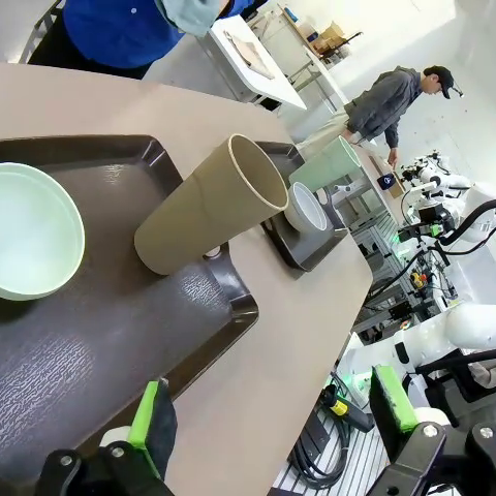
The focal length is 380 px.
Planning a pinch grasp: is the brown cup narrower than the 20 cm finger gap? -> Yes.
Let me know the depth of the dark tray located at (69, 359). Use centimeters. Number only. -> 26.0
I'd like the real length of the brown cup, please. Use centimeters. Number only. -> 17.2
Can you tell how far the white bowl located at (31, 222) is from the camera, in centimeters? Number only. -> 27.5
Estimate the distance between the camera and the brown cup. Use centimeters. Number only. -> 31.8
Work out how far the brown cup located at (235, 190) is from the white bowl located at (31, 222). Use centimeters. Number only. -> 19.1
